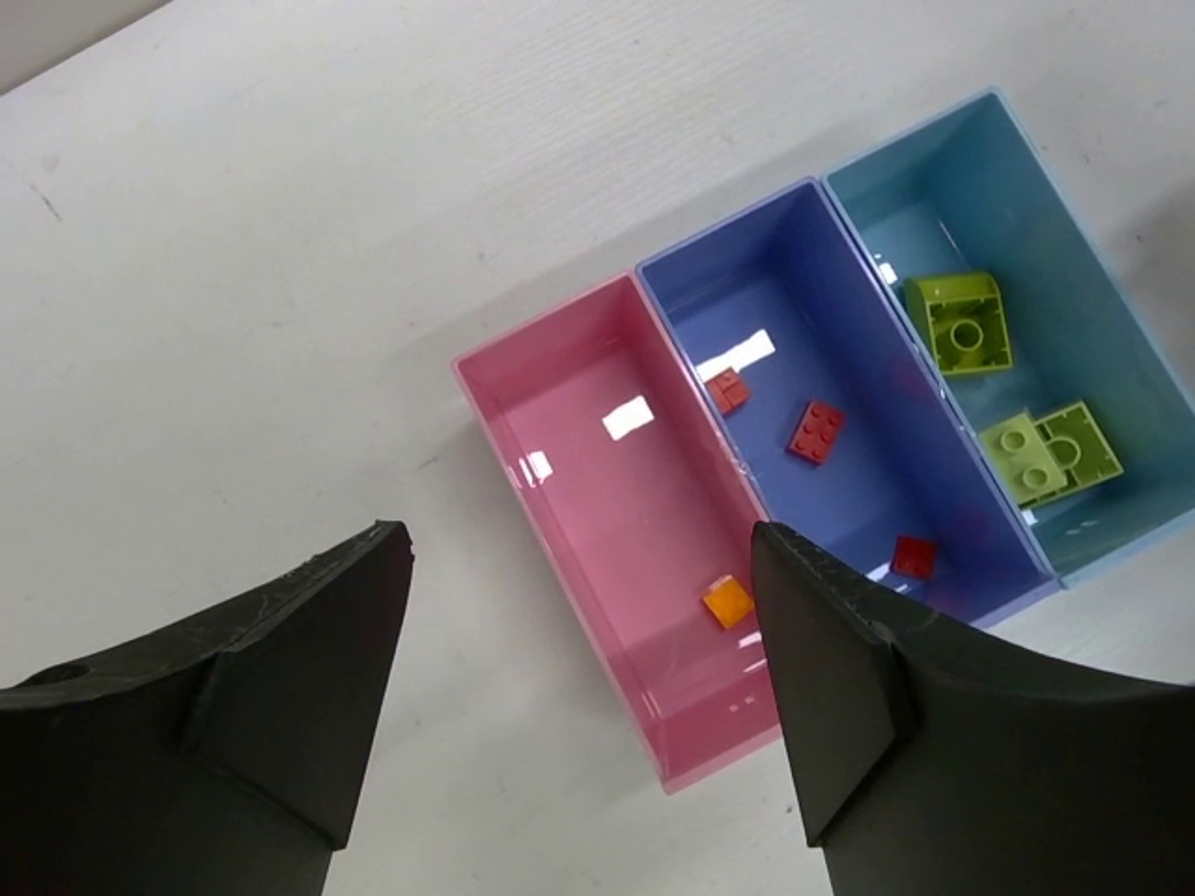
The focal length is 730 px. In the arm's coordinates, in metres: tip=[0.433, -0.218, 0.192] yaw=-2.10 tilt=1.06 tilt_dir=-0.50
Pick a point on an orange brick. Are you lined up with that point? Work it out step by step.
Orange brick: pixel (729, 598)
Where the gripper would land if lowered straight down: (611, 562)
Gap right in the image ≈ 0.049 m
Gap up in the image ≈ -0.015 m
Image right, in the arm's axes = (cos(yaw), sin(yaw)) = (cos(-2.10), sin(-2.10)) = (-0.505, -0.863)
Image up, in the arm's axes = (-sin(yaw), cos(yaw)) = (0.863, -0.505)
Move = gap right × image right + gap up × image up = 0.049 × (-0.505, -0.863) + (-0.015) × (0.863, -0.505) = (-0.038, -0.035) m
Target = tip + move = (0.433, -0.218) + (-0.038, -0.035) = (0.395, -0.253) m
Distance to move = √((-0.038)² + (-0.035)²) = 0.052 m
Lined up (within 0.02 m)? 0.052 ≥ 0.02, so no
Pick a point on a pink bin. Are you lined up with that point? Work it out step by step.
Pink bin: pixel (641, 504)
Where the gripper would land if lowered straight down: (611, 562)
Gap right in the image ≈ 0.013 m
Gap up in the image ≈ 0.025 m
Image right, in the arm's axes = (cos(yaw), sin(yaw)) = (cos(-2.10), sin(-2.10)) = (-0.505, -0.863)
Image up, in the arm's axes = (-sin(yaw), cos(yaw)) = (0.863, -0.505)
Move = gap right × image right + gap up × image up = 0.013 × (-0.505, -0.863) + 0.025 × (0.863, -0.505) = (0.015, -0.024) m
Target = tip + move = (0.433, -0.218) + (0.015, -0.024) = (0.448, -0.242) m
Distance to move = √(0.015² + (-0.024)²) = 0.028 m
Lined up (within 0.02 m)? 0.028 ≥ 0.02, so no
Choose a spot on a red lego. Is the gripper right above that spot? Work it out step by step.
Red lego: pixel (818, 428)
Where the gripper would land if lowered straight down: (611, 562)
Gap right in the image ≈ 0.089 m
Gap up in the image ≈ 0.056 m
Image right, in the arm's axes = (cos(yaw), sin(yaw)) = (cos(-2.10), sin(-2.10)) = (-0.505, -0.863)
Image up, in the arm's axes = (-sin(yaw), cos(yaw)) = (0.863, -0.505)
Move = gap right × image right + gap up × image up = 0.089 × (-0.505, -0.863) + 0.056 × (0.863, -0.505) = (0.003, -0.105) m
Target = tip + move = (0.433, -0.218) + (0.003, -0.105) = (0.436, -0.323) m
Distance to move = √(0.003² + (-0.105)²) = 0.105 m
Lined up (within 0.02 m)? 0.105 ≥ 0.02, so no
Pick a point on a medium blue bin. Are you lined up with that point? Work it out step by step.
Medium blue bin: pixel (956, 196)
Where the gripper would land if lowered straight down: (611, 562)
Gap right in the image ≈ 0.147 m
Gap up in the image ≈ 0.150 m
Image right, in the arm's axes = (cos(yaw), sin(yaw)) = (cos(-2.10), sin(-2.10)) = (-0.505, -0.863)
Image up, in the arm's axes = (-sin(yaw), cos(yaw)) = (0.863, -0.505)
Move = gap right × image right + gap up × image up = 0.147 × (-0.505, -0.863) + 0.150 × (0.863, -0.505) = (0.055, -0.203) m
Target = tip + move = (0.433, -0.218) + (0.055, -0.203) = (0.488, -0.421) m
Distance to move = √(0.055² + (-0.203)²) = 0.210 m
Lined up (within 0.02 m)? 0.210 ≥ 0.02, so no
